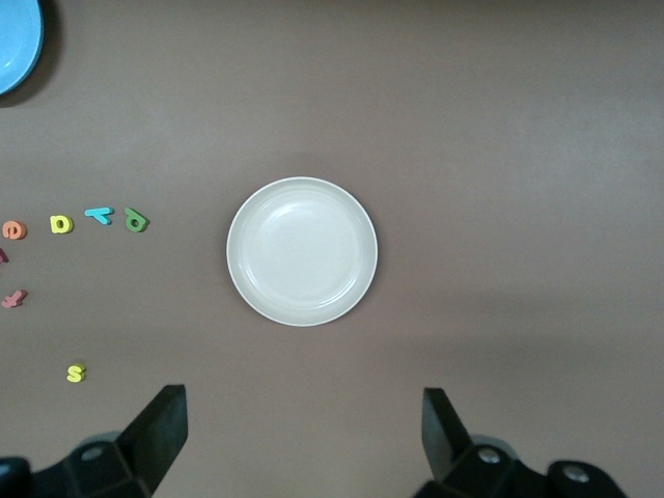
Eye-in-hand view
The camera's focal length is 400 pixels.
### Determine the left-right offset of the beige plate at (302, 251) from the fingertips. Answer in centimetres. Tell me briefly.
2.9 cm left.

### How far does the hand need to go straight ahead to be even with the beige plate at (302, 251) (centimetres)? Tell me briefly.
Approx. 38.8 cm.

### vertical offset, wrist-cam image, gripper line to the beige plate at (302, 251)
Answer in centimetres. Answer in a sentence.
Jog 1.4 cm up.

